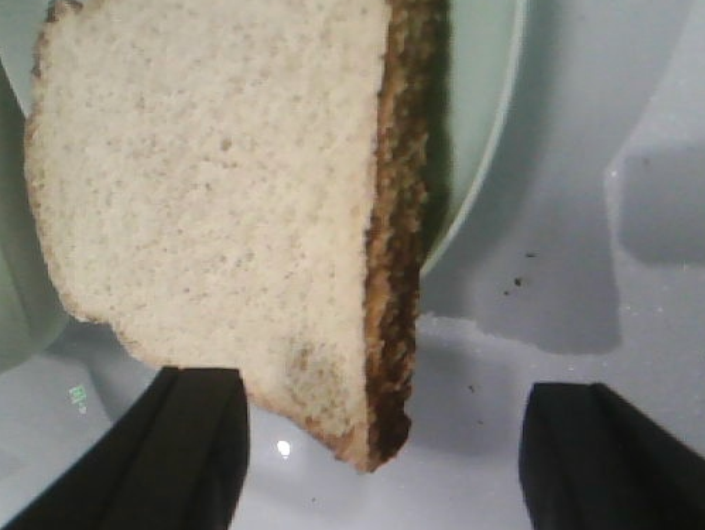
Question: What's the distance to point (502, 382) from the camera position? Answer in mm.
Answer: 166 mm

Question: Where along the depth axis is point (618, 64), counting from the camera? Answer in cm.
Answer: 12.3 cm

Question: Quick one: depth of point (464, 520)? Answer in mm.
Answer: 193 mm

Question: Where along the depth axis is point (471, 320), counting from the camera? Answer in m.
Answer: 0.165 m

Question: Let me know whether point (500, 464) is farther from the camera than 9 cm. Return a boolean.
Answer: true

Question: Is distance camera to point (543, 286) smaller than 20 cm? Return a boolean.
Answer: true

